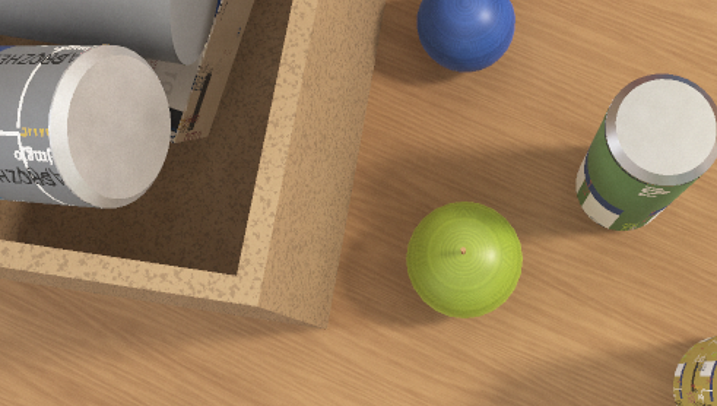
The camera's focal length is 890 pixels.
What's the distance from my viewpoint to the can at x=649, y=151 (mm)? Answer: 389 mm.
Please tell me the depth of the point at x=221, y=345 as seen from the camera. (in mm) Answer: 534 mm.
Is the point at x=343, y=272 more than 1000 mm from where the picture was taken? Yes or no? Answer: No.
